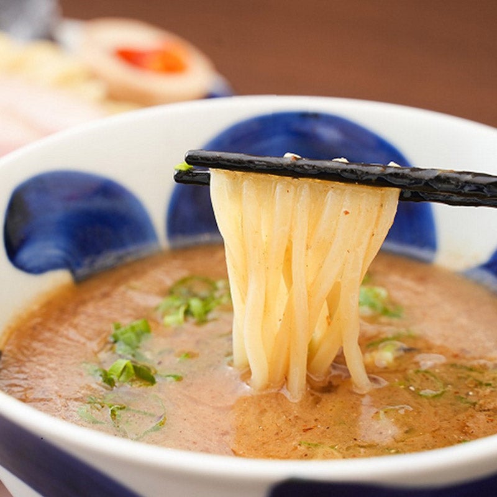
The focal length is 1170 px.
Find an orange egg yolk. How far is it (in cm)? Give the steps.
Pixel: (156, 58)
Opposite edges: (115, 54), (186, 58)
Size in the image = √((186 − 115)² + (58 − 54)²) = 71 px
True size ≈ 2.8 cm
Distance = focal length × true size ÷ size in the image = 1170 × 2.8 ÷ 71 = 46.1 cm
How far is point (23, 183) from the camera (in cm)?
28.7
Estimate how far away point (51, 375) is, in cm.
26.5
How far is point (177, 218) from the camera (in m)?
0.321
